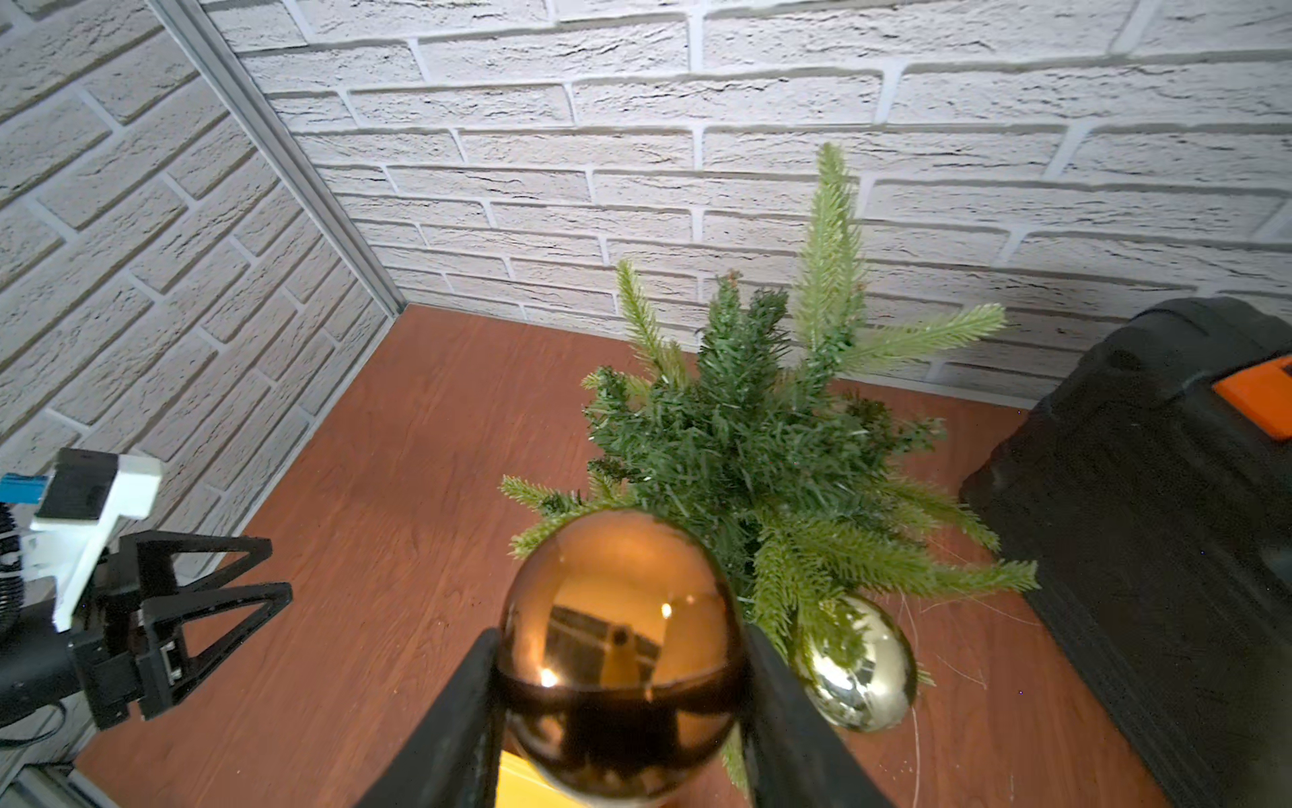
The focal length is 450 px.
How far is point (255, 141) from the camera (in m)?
0.62
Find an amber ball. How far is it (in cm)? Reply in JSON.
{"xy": [621, 654], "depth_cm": 7.2}
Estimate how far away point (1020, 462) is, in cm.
37.5
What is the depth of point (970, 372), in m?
0.55
